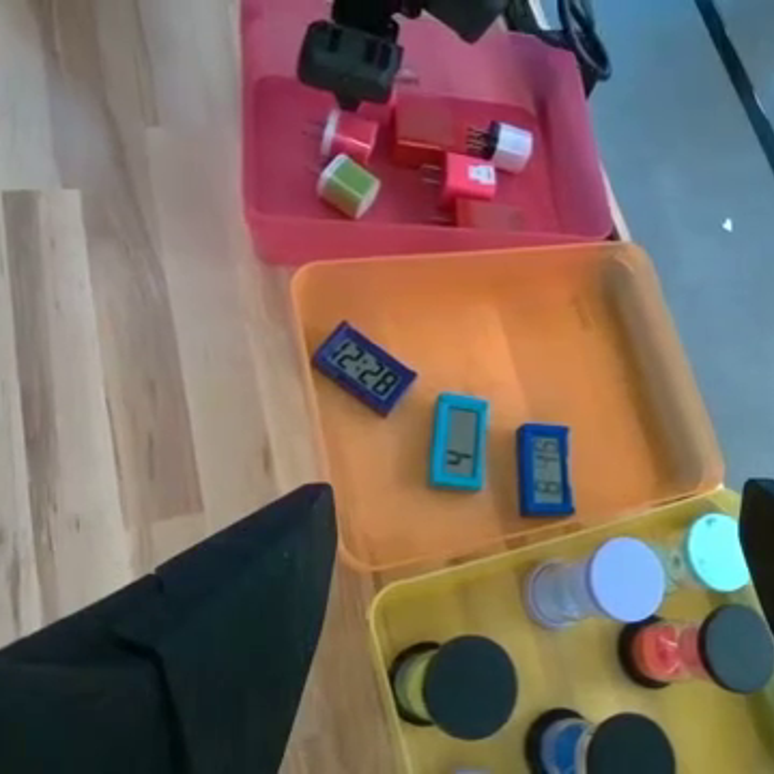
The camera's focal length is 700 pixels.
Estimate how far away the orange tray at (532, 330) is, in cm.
48.6
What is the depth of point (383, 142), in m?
0.541
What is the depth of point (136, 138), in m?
0.482
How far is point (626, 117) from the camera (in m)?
1.919
